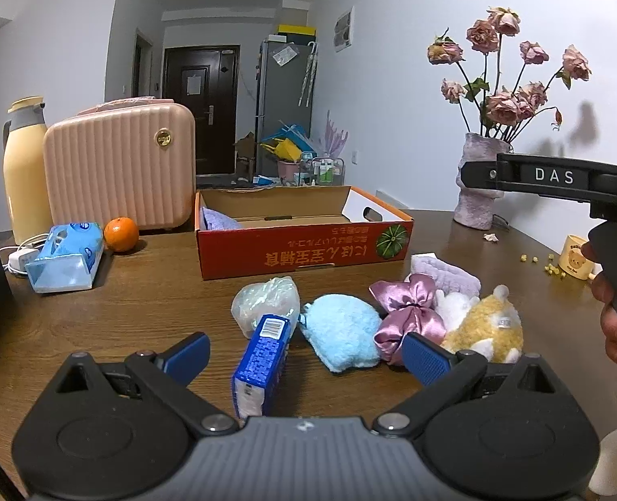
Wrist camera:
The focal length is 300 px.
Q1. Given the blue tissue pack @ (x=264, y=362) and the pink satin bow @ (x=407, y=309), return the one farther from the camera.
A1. the pink satin bow

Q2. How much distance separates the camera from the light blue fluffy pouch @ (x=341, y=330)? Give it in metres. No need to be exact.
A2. 0.26m

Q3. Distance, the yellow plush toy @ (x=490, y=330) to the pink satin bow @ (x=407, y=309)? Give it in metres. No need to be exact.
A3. 0.09m

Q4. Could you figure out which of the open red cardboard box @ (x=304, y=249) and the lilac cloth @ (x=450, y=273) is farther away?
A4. the open red cardboard box

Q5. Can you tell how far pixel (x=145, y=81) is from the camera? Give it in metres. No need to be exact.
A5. 3.06m

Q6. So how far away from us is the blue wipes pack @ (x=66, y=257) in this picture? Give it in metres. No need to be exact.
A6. 0.30m

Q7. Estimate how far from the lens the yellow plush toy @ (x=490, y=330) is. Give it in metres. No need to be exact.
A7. 0.18m

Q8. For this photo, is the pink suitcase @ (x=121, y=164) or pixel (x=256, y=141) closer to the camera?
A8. the pink suitcase @ (x=121, y=164)

